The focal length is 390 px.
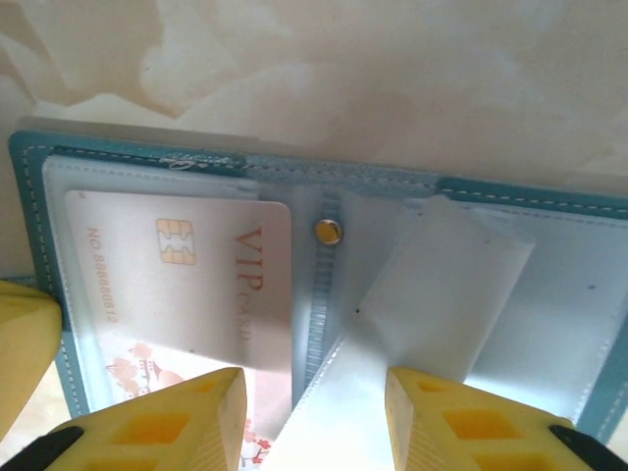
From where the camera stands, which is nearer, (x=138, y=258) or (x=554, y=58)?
(x=554, y=58)

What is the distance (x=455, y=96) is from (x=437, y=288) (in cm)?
4.1

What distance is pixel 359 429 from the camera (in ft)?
0.324

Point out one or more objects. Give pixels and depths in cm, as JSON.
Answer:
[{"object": "pale whitish credit card", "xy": [186, 275], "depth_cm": 9.5}, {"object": "translucent sleeve leaf", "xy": [441, 285], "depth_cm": 8.3}, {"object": "teal card holder", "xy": [324, 168], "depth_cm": 8.6}]

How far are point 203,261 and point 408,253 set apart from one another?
48 mm

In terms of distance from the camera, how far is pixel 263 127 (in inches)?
3.39

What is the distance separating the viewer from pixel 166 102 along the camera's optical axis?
86 millimetres

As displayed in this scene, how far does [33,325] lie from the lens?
0.303ft

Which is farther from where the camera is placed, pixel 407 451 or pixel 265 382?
pixel 265 382

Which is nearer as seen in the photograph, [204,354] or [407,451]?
[407,451]

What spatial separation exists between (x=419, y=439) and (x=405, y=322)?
0.026m

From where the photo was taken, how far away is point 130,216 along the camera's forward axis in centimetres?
9.2

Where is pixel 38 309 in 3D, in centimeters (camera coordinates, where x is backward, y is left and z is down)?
(-9.5, 6.9, 1.7)

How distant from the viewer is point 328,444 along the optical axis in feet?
0.337

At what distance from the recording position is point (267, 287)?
9.3 cm

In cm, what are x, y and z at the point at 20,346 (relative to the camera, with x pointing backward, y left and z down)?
(-8.7, 6.7, 2.5)

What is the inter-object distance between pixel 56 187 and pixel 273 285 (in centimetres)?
5.8

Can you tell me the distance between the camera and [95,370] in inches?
4.40
